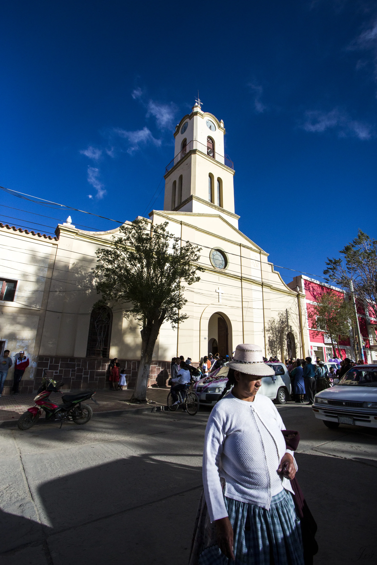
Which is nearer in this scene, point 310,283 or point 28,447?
point 28,447

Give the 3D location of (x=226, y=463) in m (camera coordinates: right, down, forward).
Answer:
(0.23, 1.11, 1.84)

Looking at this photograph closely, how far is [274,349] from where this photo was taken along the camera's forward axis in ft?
73.4

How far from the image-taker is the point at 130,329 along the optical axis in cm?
1580

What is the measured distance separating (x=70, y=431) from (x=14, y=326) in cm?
732

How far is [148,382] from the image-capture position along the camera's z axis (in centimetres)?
1606

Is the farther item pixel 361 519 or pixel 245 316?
pixel 245 316

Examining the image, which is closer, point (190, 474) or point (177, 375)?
point (190, 474)

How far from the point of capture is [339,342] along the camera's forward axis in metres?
27.2

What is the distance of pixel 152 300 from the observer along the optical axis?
11.1 meters

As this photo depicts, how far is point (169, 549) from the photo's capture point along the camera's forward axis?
2684 millimetres

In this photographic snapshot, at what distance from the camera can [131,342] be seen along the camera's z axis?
15805 millimetres

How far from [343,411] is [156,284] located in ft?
24.3

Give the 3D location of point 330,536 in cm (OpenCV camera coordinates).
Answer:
(136, 244, 290)

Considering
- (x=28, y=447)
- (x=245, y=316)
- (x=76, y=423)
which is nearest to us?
(x=28, y=447)

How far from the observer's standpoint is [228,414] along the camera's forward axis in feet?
6.15

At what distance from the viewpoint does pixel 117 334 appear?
15336 mm

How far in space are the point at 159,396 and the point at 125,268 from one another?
18.5 feet

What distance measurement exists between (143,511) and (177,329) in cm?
1417

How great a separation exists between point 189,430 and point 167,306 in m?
5.22

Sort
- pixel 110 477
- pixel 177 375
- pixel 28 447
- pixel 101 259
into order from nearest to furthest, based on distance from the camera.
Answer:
pixel 110 477, pixel 28 447, pixel 177 375, pixel 101 259

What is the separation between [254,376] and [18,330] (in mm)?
13173

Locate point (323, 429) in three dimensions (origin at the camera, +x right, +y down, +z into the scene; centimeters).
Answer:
(322, 349, 718)
